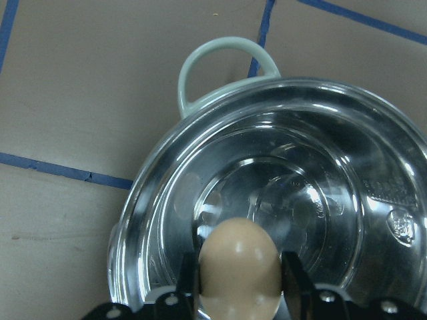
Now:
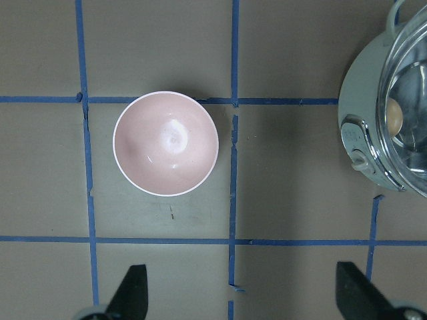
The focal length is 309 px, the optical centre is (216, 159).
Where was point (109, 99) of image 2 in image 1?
out of view
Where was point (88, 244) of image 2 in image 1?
out of view
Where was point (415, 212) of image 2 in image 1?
out of view
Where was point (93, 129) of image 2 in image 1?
out of view
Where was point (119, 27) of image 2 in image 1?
out of view
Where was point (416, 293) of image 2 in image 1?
out of view
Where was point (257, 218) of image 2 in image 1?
out of view
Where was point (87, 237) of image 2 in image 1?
out of view
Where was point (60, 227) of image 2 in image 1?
out of view
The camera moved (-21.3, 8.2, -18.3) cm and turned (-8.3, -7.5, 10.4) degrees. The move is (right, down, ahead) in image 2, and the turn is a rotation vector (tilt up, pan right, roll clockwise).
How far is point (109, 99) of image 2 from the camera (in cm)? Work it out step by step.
In image 1: out of view, so can't triangulate
Depth by eye ≈ 49.2 cm
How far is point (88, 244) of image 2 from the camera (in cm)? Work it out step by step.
In image 1: out of view, so can't triangulate
Depth by eye ≈ 53.3 cm
